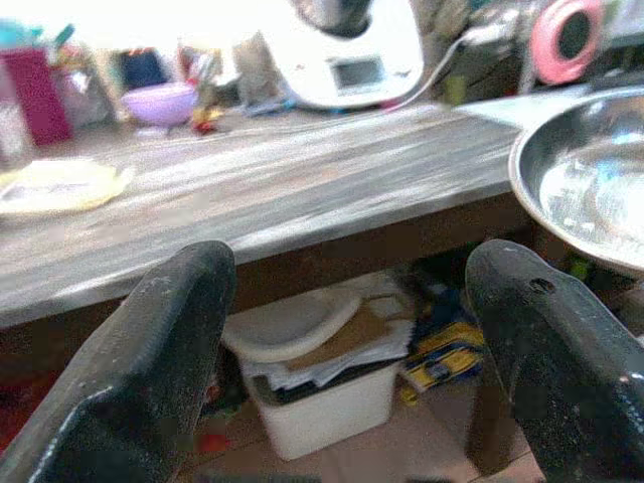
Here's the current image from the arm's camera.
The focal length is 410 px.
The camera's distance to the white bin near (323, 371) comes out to 793mm.
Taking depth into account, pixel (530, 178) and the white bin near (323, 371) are 645mm apart.
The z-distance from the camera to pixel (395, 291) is 959mm.
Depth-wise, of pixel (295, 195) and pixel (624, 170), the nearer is pixel (624, 170).
